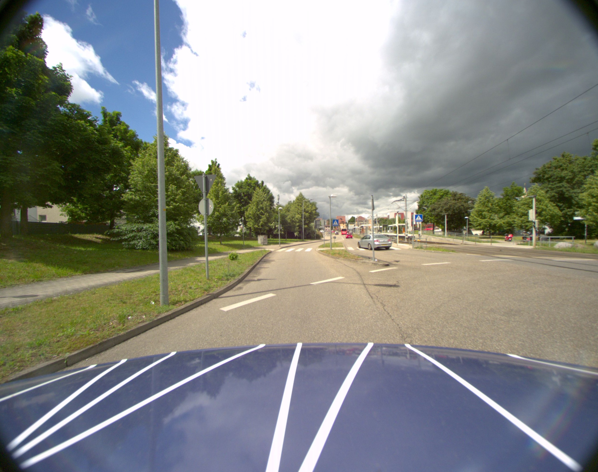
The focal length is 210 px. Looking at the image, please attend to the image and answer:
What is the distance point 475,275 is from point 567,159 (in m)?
41.0

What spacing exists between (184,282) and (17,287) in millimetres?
4737

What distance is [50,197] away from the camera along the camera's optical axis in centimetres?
989

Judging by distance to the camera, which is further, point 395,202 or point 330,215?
point 395,202

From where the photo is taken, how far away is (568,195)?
27095 mm

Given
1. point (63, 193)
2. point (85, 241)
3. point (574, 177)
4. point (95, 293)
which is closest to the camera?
point (95, 293)

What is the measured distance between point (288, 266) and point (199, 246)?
1112 cm

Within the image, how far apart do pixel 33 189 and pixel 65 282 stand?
5.24 metres

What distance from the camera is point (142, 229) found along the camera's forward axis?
14239 mm

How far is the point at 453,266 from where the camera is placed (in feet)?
32.2

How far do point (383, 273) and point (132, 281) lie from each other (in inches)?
377

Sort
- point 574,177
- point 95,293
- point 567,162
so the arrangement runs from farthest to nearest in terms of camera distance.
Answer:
1. point 567,162
2. point 574,177
3. point 95,293

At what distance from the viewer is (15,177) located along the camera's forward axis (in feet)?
26.0

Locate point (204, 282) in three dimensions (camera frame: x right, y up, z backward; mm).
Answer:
(-3173, -1482, -6992)

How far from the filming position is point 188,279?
765 cm

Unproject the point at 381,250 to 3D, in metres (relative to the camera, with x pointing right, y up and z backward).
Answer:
(7.25, -1.09, -18.63)

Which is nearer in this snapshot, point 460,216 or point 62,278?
point 62,278

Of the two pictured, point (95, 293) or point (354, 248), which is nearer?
point (95, 293)

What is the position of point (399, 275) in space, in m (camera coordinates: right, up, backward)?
(3.85, -1.43, -8.13)

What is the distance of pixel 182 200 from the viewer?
1515 cm

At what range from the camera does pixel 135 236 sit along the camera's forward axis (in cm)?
1290

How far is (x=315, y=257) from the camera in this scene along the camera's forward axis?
15338 mm

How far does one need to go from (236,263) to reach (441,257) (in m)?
12.3
